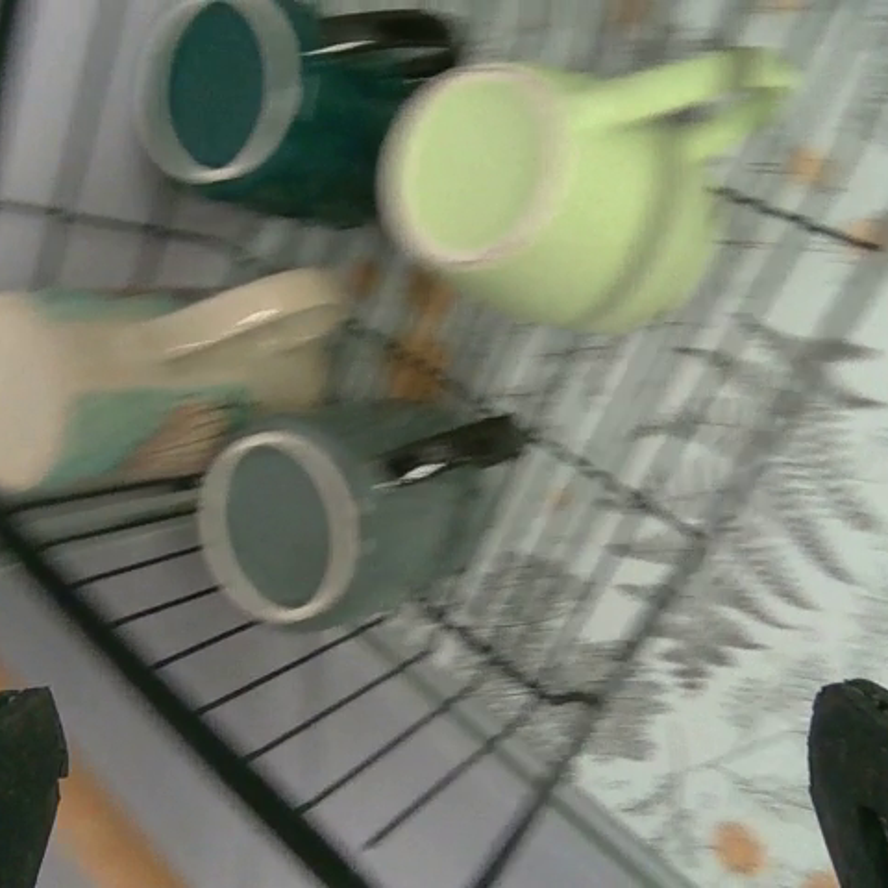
(1) With left and right reversed by mistake, which of the pale green mug at x=546, y=202 or the dark teal cup at x=278, y=84 would be picked as 'the one on the left'?
(a) the dark teal cup (b) the pale green mug
Solution: (b)
(2) To separate the pale green mug at x=546, y=202 from the dark teal cup at x=278, y=84 by inserting the gripper between them, on which side of the pale green mug at x=546, y=202 does it enter in the image, left or right?
(a) right (b) left
Solution: (b)
(3) Were the photo printed and hung upside down on a wall, which of the grey-green mug at x=345, y=491 or the dark teal cup at x=278, y=84 would be seen nearer the ceiling?
(a) the grey-green mug (b) the dark teal cup
Solution: (a)
